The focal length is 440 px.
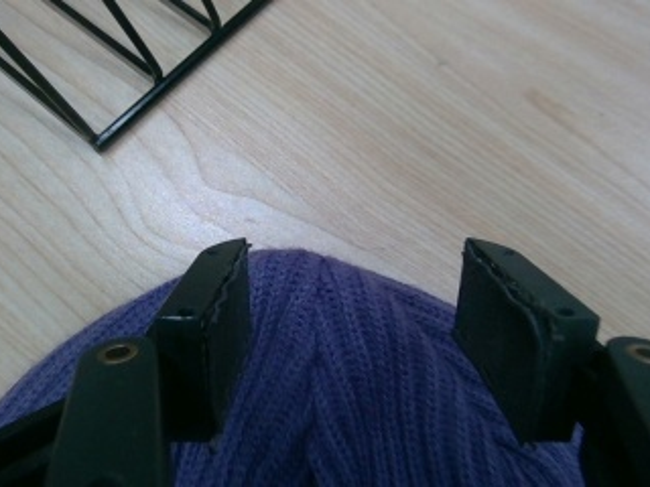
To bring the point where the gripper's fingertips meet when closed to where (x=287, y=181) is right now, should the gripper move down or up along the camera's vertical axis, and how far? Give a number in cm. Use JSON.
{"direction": "up", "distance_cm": 2.8}

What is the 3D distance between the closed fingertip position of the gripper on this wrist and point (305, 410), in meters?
0.04

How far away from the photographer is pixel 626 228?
0.515 feet

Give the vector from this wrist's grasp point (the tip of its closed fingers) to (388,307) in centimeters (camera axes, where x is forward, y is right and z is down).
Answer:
(1.1, 1.1, 1.1)

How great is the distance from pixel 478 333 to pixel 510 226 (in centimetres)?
7.8

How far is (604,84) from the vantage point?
175mm

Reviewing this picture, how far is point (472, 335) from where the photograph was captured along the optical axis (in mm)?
92

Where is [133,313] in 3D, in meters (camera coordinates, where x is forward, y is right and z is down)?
(0.121, -0.053, 0.019)

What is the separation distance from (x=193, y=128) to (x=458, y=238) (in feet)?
0.34

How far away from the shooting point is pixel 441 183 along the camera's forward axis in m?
0.16

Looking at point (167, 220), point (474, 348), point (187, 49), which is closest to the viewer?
point (474, 348)

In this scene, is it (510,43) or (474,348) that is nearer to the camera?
(474,348)

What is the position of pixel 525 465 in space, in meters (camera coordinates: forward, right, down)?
(0.106, 0.048, 0.053)

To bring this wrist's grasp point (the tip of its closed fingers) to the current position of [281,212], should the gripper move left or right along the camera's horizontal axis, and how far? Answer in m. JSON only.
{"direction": "left", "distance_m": 0.022}

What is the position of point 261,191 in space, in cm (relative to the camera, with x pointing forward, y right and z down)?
(15.4, -2.2, -1.8)

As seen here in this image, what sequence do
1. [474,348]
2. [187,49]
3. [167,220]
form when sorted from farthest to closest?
[187,49], [167,220], [474,348]

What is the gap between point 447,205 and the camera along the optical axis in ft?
0.51

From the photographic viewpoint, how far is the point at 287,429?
0.362 ft

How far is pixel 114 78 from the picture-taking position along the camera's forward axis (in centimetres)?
16.4

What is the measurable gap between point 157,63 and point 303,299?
0.356 ft

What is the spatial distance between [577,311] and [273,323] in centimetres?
7.6

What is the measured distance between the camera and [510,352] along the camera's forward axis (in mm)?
77

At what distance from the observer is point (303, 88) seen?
0.550 ft

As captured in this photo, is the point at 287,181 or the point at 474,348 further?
the point at 287,181

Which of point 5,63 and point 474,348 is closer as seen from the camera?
point 474,348

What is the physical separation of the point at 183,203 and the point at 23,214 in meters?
0.05

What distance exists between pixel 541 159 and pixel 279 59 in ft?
0.35
